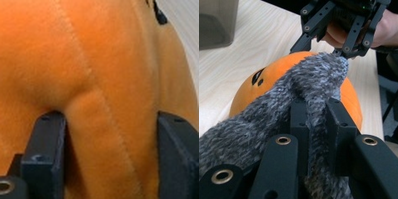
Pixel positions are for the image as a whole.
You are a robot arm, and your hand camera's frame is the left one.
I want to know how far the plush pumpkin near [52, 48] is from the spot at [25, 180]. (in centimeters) Approx. 3.6 cm.
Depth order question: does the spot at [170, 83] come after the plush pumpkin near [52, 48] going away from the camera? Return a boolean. True
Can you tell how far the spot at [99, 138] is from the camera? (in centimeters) Approx. 8.8 cm.
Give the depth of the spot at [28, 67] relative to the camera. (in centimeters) Approx. 8.7 cm.
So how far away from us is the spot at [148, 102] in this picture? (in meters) Approx. 0.093 m.
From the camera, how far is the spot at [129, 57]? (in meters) Approx. 0.089 m.
